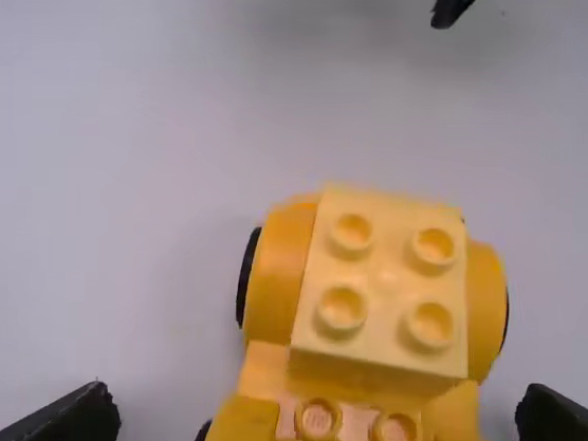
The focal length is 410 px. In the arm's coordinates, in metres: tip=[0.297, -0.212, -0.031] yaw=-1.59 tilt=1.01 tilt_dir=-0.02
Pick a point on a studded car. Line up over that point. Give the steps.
Studded car: at (375, 354)
Where the gripper would land: (313, 407)
Offset right in the picture: about 0.010 m
Offset up in the picture: about 0.000 m
Picture right, in the arm's axes = (cos(yaw), sin(yaw)) = (cos(-1.59), sin(-1.59)) = (-0.019, -1.000)
Picture up, in the arm's axes = (-sin(yaw), cos(yaw)) = (1.000, -0.019)
Move = offset right * picture right + offset up * picture up = 0.010 * (-0.019, -1.000) + 0.000 * (1.000, -0.019) = (0.000, -0.010) m
Target = tip + move = (0.297, -0.212) + (0.000, -0.010) = (0.297, -0.222) m
Distance to move = sqrt(0.000^2 + (-0.010)^2) = 0.010 m
Already lined up (within 0.02 m)? 0.010 < 0.02, so yes
